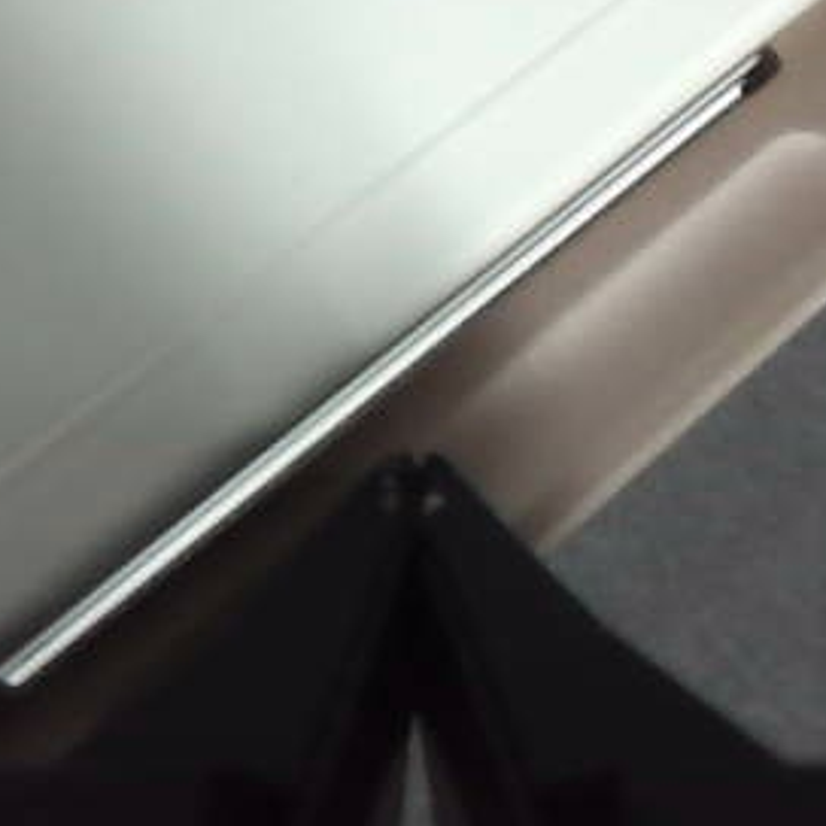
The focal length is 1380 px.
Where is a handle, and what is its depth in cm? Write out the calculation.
Position in the image: (724, 259)
Opposite edges: (600, 220), (743, 377)
Size in the image = √((743 − 600)² + (377 − 220)²) = 212 px
Physical size ≈ 2.3 cm
Distance = focal length × physical size ÷ size in the image = 1380 × 2.3 ÷ 212 = 15.0 cm
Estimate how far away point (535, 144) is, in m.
0.146
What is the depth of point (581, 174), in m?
0.146
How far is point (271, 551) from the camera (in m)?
0.137
